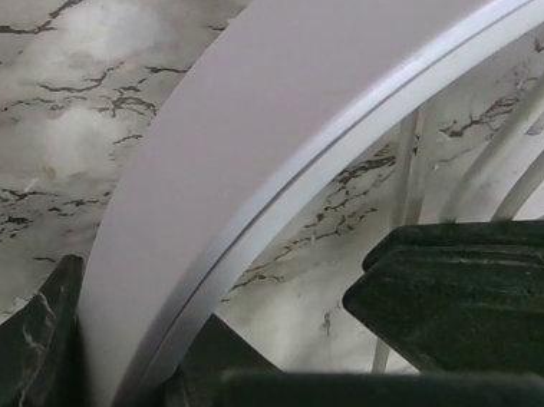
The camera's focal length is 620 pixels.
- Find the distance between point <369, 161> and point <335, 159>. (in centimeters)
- 11.4 centimetres.
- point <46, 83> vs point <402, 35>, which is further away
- Point <46, 83>.
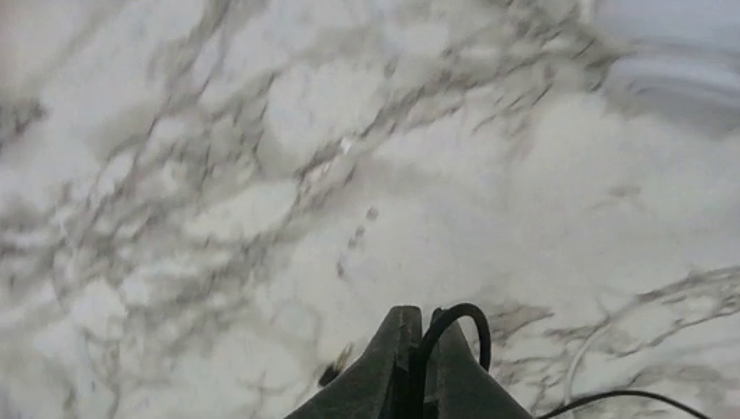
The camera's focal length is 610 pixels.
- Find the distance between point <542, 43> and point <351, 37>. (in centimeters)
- 9.3 centimetres.
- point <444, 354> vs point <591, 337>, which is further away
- Point <591, 337>.
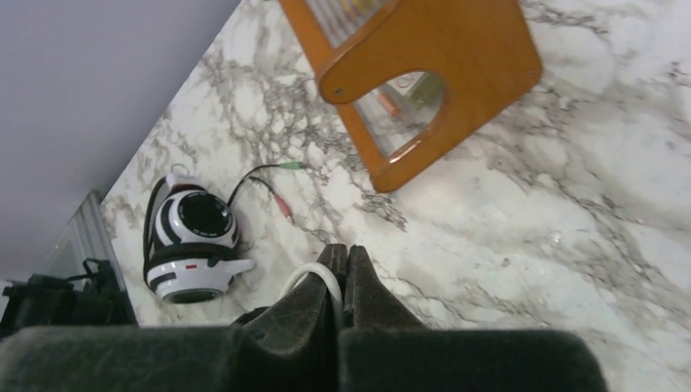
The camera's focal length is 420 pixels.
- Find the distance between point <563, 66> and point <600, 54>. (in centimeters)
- 3.0 centimetres.
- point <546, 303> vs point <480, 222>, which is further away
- Point <480, 222>.
